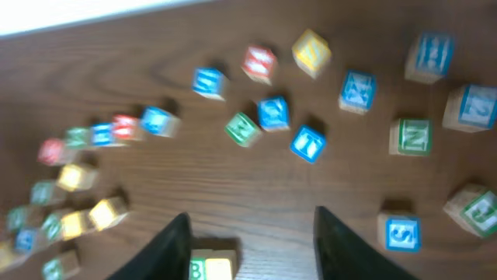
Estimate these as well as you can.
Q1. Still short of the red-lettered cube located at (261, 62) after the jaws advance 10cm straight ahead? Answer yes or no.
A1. yes

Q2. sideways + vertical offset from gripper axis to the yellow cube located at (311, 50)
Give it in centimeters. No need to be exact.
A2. 7cm to the right, 4cm up

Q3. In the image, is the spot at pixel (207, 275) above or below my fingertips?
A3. below

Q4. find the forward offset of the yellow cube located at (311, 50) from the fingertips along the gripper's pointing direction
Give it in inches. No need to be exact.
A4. 9in

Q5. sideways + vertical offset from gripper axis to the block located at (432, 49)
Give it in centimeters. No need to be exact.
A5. 19cm to the right, 5cm up

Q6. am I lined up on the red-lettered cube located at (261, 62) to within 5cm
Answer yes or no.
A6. yes

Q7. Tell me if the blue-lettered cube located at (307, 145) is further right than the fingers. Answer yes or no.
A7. yes

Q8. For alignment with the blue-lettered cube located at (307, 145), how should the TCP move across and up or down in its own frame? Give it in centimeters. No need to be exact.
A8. 7cm to the right, 5cm down

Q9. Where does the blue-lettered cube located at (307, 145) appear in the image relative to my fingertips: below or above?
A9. above

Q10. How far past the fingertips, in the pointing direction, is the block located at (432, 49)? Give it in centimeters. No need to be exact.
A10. 20cm

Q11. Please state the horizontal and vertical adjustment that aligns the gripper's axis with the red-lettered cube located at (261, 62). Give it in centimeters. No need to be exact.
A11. 2cm to the right, 3cm up

